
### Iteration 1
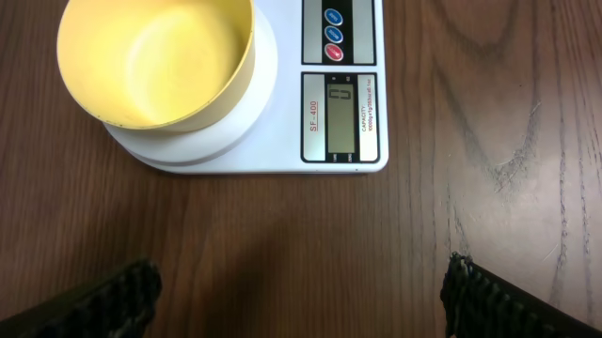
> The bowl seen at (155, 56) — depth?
Around 21.7 centimeters.

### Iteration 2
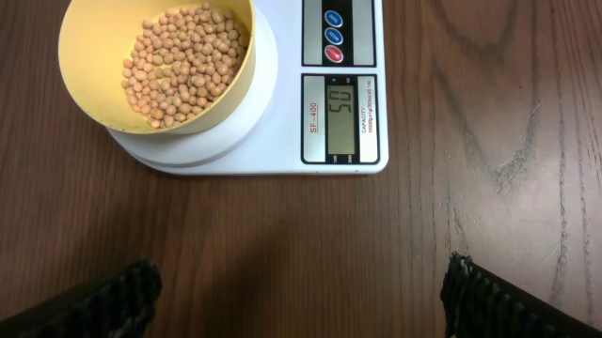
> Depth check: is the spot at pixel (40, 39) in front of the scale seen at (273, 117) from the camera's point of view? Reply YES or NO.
NO.
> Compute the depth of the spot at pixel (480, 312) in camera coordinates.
Around 8.1 centimeters.

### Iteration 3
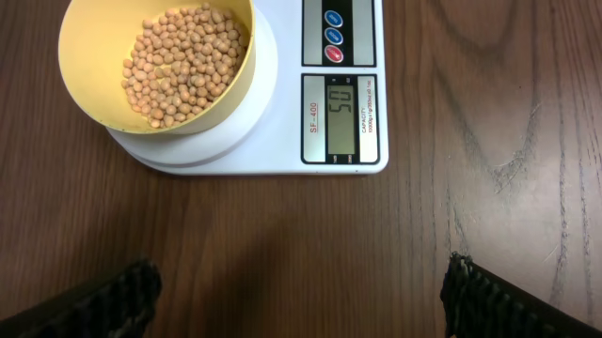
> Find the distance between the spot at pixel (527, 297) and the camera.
Around 6.9 centimeters.
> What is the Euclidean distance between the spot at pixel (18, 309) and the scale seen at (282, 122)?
Around 25.3 centimeters.

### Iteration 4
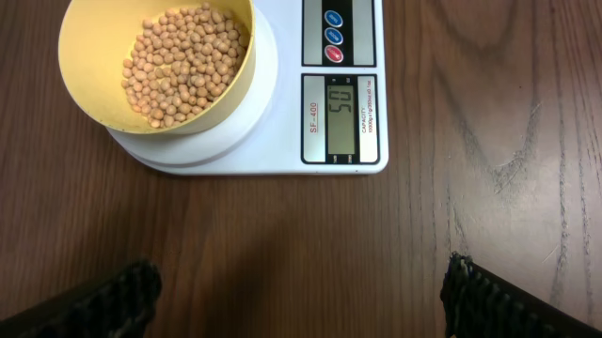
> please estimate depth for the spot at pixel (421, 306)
Around 20.3 centimeters.

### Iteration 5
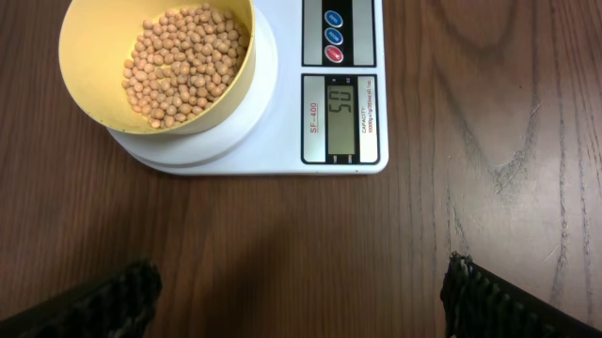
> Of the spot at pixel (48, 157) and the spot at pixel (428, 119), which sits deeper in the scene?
The spot at pixel (48, 157).
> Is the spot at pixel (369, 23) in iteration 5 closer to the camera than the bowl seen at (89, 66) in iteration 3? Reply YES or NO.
NO.
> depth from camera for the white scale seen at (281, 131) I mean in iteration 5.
Around 21.6 centimeters.
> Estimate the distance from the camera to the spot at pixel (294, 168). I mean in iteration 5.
Around 21.0 centimeters.
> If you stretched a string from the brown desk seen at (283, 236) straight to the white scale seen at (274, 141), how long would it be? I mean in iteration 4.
Around 6.8 centimeters.
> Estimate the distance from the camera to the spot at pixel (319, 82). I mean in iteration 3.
Around 22.2 centimeters.
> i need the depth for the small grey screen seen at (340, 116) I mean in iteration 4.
Around 21.7 centimeters.
